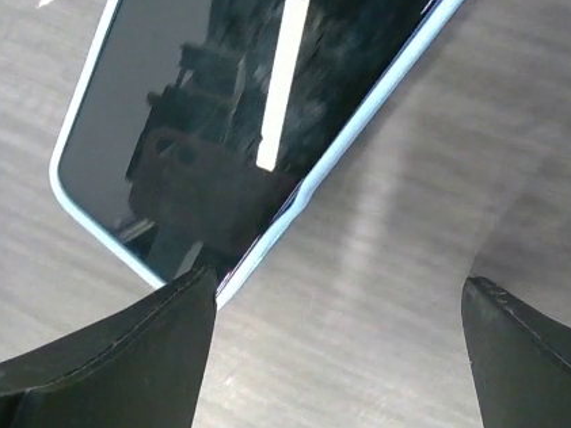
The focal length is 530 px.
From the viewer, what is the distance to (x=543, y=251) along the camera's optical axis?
132 millimetres

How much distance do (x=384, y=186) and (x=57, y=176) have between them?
110 millimetres

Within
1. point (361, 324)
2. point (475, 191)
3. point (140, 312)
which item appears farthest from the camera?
point (361, 324)

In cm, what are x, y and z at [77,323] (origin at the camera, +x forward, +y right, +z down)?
(23.4, -8.7, 4.6)

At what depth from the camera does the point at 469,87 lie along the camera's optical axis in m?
0.125

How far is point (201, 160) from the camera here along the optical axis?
157mm

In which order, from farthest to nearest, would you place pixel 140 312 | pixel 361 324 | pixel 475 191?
1. pixel 361 324
2. pixel 475 191
3. pixel 140 312

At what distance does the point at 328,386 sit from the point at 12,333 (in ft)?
0.528

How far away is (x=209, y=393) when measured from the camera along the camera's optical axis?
21.4 centimetres

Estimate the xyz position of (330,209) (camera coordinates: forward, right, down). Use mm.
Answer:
(156, 13, -1)

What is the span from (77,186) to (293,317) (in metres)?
0.083

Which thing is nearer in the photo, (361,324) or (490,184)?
(490,184)

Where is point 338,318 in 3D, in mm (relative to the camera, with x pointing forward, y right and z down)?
(170, 17, 34)

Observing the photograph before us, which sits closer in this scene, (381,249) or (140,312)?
(140,312)

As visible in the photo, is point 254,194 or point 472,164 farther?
point 254,194

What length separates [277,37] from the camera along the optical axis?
5.28 inches

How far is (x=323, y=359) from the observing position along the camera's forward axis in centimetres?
18.0

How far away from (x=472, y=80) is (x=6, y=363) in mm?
112

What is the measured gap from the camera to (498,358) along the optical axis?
11.1 centimetres

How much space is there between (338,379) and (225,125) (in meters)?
0.094

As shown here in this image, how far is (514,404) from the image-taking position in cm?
9.9

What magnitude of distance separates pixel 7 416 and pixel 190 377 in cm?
7.0

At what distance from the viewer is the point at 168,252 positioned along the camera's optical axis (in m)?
0.176
